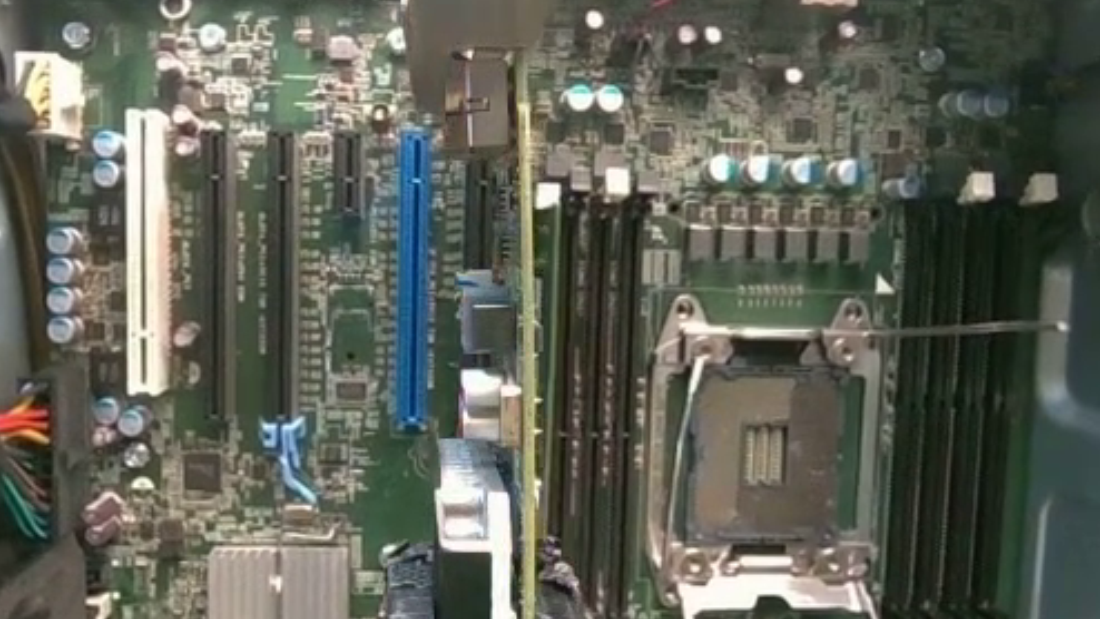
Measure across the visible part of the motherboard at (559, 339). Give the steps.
True size: about 31.8 cm
Edge pixels: (52, 329), (1031, 349)
Size in the image = sqrt((1031 - 52)^2 + (349 - 329)^2) = 979 px
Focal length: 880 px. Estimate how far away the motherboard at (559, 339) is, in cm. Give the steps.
Depth = focal length * true size / size in the image = 880 * 31.8 / 979 = 28.6 cm
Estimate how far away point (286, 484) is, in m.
0.28
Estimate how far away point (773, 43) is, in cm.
27.8
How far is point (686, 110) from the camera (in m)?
0.28
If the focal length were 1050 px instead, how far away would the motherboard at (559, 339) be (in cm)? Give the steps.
Depth = focal length * true size / size in the image = 1050 * 31.8 / 979 = 34.1 cm
